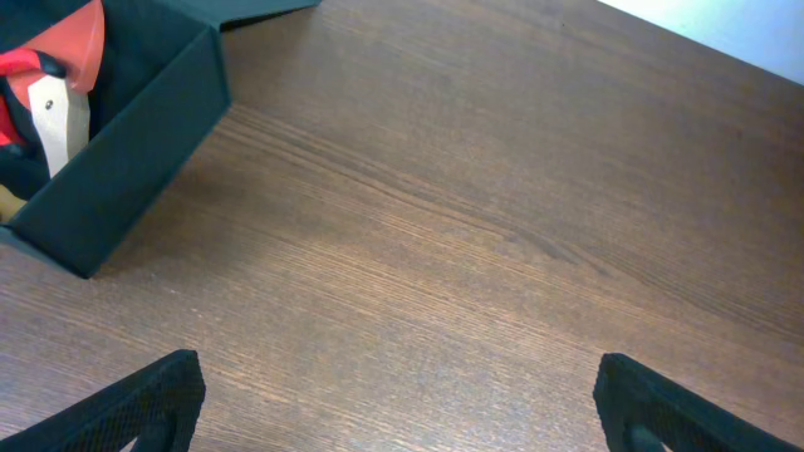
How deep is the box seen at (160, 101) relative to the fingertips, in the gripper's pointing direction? The box seen at (160, 101) is 8.0 in ahead.
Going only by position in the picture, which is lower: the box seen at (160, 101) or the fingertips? In the picture, the fingertips appear lower than the box seen at (160, 101).
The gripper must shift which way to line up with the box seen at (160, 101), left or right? That's left.
